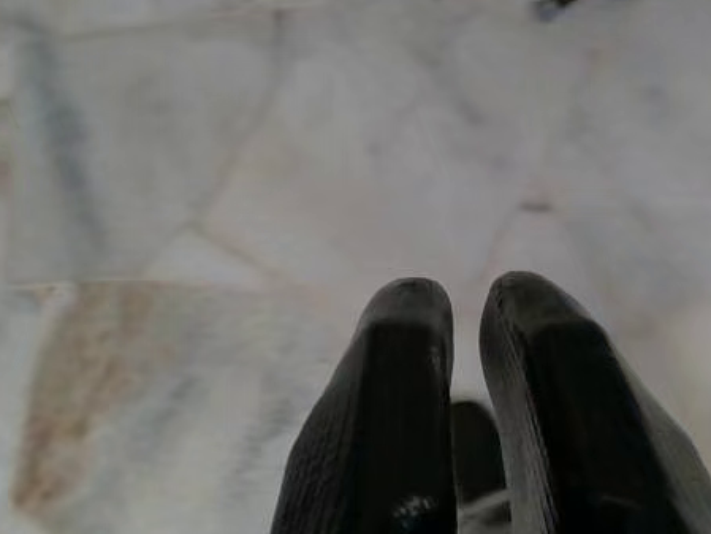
Depth of the point at column 266, row 327 from the viewer? (Unit: mm)
Answer: The camera is 735 mm from the point at column 266, row 327.
Depth of the point at column 68, row 366 from the viewer? (Unit: mm)
Answer: The camera is 796 mm from the point at column 68, row 366.
Depth of the point at column 225, row 422 from the viewer? (Unit: mm)
Answer: The camera is 725 mm from the point at column 225, row 422.
Depth of the point at column 287, row 504 from the viewer? (Unit: mm)
Answer: The camera is 65 mm from the point at column 287, row 504.
Depth of the point at column 11, row 408 from the viewer? (Unit: mm)
Answer: The camera is 808 mm from the point at column 11, row 408.
Depth of the point at column 292, row 192 from the viewer? (Unit: mm)
Answer: The camera is 768 mm from the point at column 292, row 192.
distance from camera to the point at column 160, row 400? (Unit: mm)
Answer: Roughly 751 mm.
What's the 3D distance the point at column 160, row 400 to the point at column 225, row 422? (Unit: mm)
Answer: Roughly 84 mm in a straight line.
